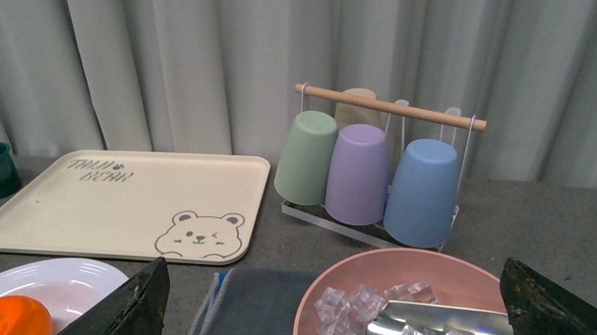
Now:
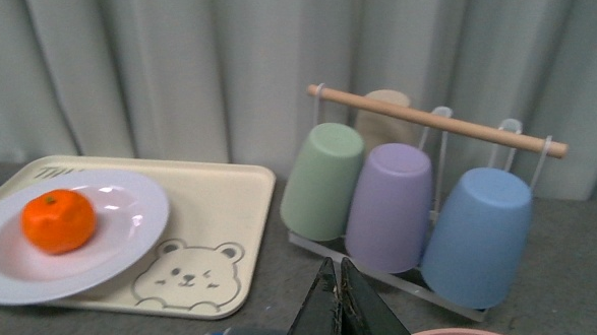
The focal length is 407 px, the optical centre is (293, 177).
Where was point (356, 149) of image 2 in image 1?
[331, 129]
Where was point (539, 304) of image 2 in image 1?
[481, 254]
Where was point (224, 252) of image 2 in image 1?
[228, 220]
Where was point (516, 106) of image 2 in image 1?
[466, 101]
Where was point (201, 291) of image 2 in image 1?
[211, 247]
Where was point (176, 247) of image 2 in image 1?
[189, 216]
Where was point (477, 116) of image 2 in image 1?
[437, 110]
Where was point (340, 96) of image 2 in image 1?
[320, 92]
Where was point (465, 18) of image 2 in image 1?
[423, 31]
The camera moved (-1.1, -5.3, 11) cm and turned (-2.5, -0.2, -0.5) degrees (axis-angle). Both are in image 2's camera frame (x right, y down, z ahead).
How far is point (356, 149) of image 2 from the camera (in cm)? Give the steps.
Same point in image 1: (331, 129)
Lens distortion: small
With the camera's turn undone = (331, 129) rotated by (2.5, 0.2, 0.5) degrees = (333, 111)
Shift in y = 111 - 149 = -38 px
Pixels from centre = 111 - 177 = -66 px
Depth = (focal length · move down - pixels from centre · move ahead) / shift = (407 · (-5.3) - (-66) · 11) / (-38) = (-2157.1 - (-726)) / (-38) = -1431.1 / (-38) = 37.7 cm
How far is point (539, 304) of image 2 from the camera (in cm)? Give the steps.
Same point in image 1: (481, 254)
Lens distortion: small
With the camera's turn undone = (481, 254) rotated by (2.5, 0.2, 0.5) degrees = (481, 237)
Shift in y = 237 - 304 = -67 px
Pixels from centre = 237 - 177 = 60 px
Depth = (focal length · move down - pixels from centre · move ahead) / shift = (407 · (-5.3) - 60 · 11) / (-67) = (-2157.1 - 660) / (-67) = -2817.1 / (-67) = 42.0 cm
